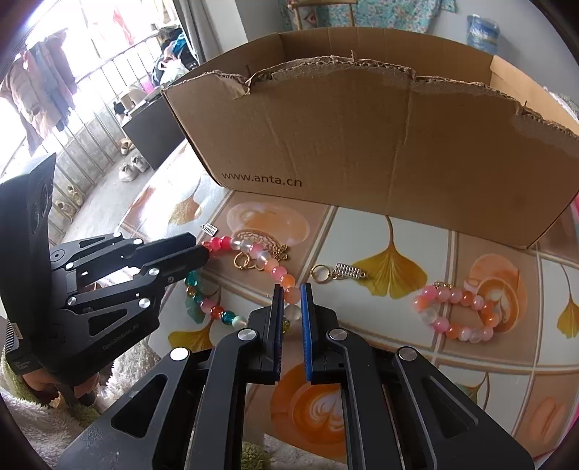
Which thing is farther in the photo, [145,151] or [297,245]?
[145,151]

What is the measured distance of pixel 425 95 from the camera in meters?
0.068

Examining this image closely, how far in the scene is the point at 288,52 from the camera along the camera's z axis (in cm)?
22.4

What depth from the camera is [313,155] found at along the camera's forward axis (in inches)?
4.99

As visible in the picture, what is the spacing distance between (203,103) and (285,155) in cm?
6.4

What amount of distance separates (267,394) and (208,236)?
0.129 metres

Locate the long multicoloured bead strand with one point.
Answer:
(269, 269)

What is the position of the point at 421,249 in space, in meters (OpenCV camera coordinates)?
(0.084, 0.009, 0.133)

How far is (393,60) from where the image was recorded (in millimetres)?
187

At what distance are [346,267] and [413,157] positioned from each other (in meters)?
0.077

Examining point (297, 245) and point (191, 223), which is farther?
point (191, 223)

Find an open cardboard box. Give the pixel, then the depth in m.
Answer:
[380, 144], 0.102 m

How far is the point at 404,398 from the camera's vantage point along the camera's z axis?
0.052 metres

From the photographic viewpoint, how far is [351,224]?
154mm

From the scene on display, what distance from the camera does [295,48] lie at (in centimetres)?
21.6

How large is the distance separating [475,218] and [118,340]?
0.223m

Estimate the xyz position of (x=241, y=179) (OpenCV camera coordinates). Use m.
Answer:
(-0.046, -0.047, 0.177)

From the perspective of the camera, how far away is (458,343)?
0.095 metres

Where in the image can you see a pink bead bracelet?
[453, 312]

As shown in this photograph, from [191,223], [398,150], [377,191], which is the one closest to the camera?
[398,150]
